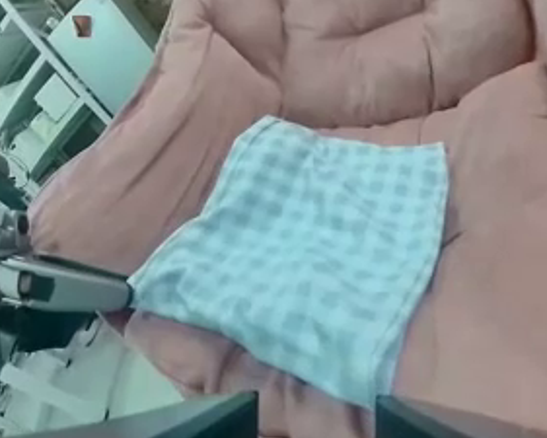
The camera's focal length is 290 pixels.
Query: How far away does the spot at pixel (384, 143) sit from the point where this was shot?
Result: 33.8 cm.
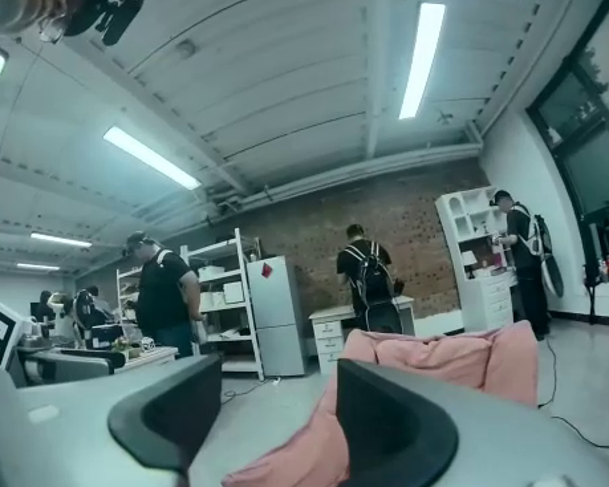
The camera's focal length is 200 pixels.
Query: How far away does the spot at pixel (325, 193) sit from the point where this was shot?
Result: 307.5 cm.
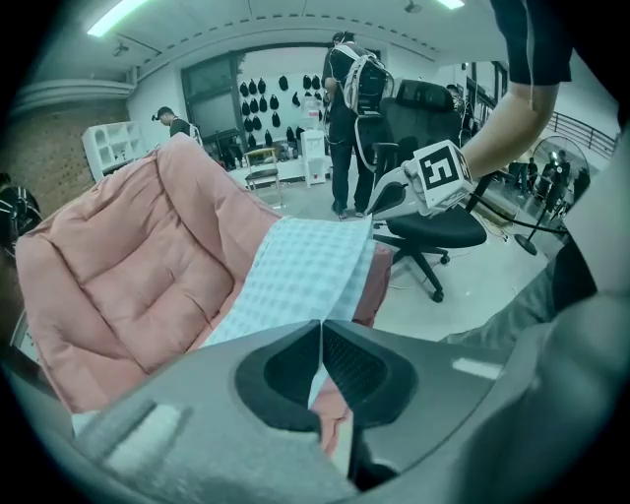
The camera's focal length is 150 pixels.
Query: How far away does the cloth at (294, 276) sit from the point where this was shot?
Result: 21.4 cm.
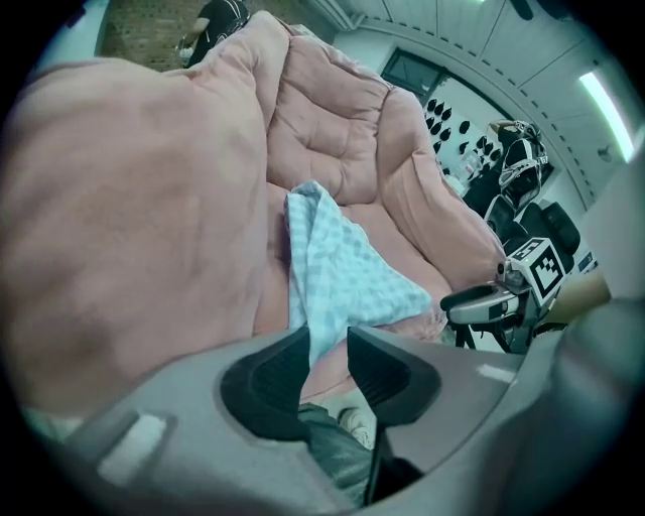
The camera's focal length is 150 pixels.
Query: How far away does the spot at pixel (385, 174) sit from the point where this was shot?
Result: 43.9 cm.
